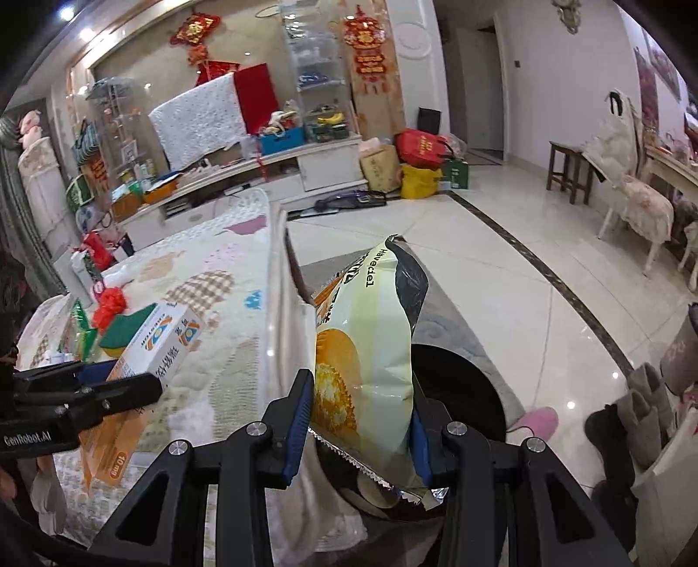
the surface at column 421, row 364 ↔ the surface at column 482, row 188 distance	2.107 m
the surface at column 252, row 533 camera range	0.040 m
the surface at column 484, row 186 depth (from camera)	1.889 m
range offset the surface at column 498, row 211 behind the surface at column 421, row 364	1.191 m
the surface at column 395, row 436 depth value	0.090 m
